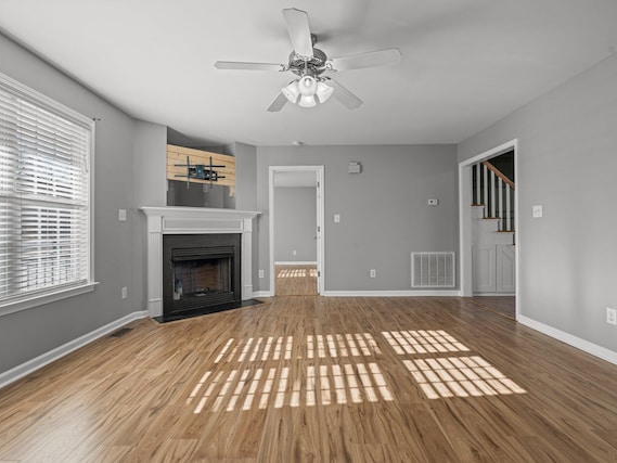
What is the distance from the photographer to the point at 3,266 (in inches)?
86.1

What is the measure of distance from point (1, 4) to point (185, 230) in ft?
8.63

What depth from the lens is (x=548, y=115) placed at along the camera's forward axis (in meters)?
3.22

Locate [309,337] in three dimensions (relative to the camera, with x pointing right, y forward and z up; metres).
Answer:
(0.01, 3.13, -1.01)

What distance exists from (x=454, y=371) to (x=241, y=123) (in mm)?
3411

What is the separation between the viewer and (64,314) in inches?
106

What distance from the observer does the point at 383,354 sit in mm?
2703

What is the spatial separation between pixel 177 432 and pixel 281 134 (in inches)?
147

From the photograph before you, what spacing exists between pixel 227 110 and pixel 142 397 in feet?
9.28

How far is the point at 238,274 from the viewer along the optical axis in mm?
4765

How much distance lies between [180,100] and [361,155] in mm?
2815

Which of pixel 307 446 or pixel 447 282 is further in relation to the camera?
pixel 447 282

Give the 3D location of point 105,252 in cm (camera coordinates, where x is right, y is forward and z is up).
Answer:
(-203, 326, -21)

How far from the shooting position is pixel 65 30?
2144 mm

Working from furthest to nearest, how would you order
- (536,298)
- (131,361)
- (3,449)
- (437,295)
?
(437,295), (536,298), (131,361), (3,449)

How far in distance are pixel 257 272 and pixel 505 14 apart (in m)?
4.14

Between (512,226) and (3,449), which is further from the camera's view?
(512,226)

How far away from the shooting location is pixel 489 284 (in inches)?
202

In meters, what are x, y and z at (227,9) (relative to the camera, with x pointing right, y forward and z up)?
(-0.49, 1.96, 1.33)

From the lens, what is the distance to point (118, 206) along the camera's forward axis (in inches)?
137

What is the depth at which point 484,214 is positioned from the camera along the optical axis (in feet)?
17.0

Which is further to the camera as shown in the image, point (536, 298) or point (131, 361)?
point (536, 298)

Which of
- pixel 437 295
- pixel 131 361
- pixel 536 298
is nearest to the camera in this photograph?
pixel 131 361
